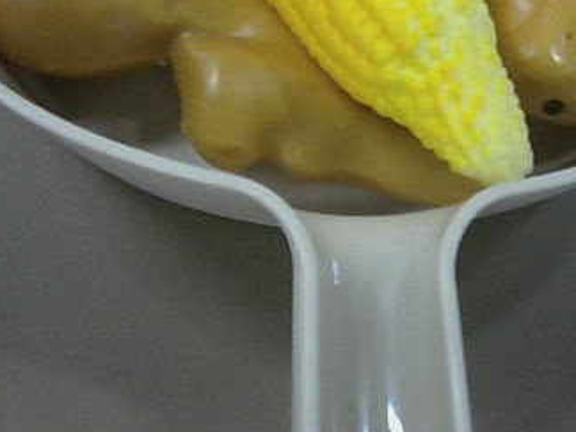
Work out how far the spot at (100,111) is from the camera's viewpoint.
0.229 metres.
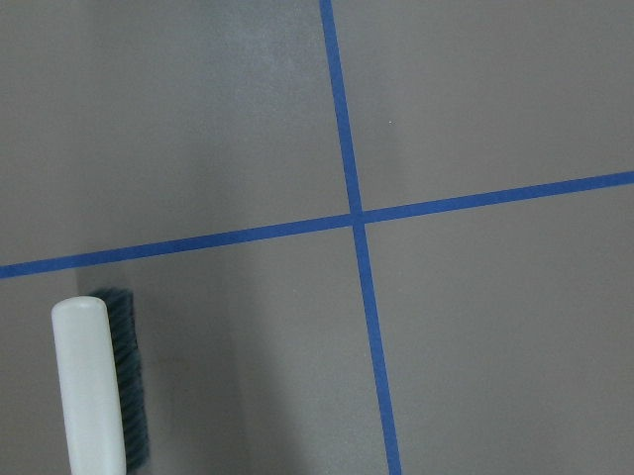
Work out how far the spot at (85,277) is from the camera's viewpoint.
0.366 metres.
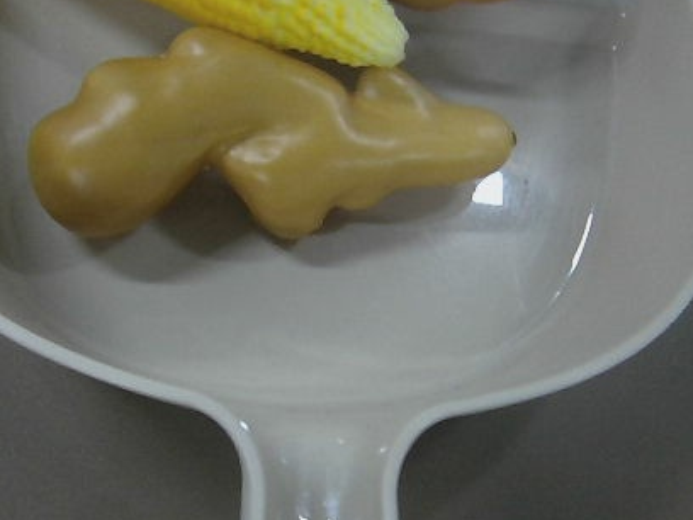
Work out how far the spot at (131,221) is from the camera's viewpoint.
0.208 metres.
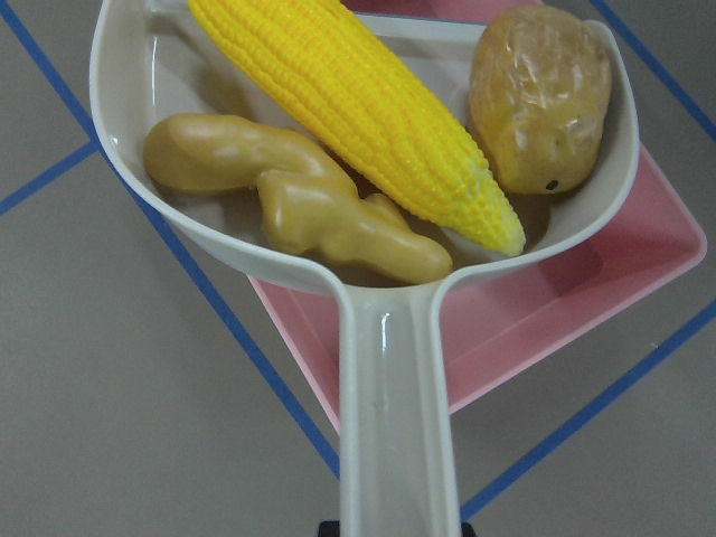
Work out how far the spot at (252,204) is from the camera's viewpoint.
0.212 metres.
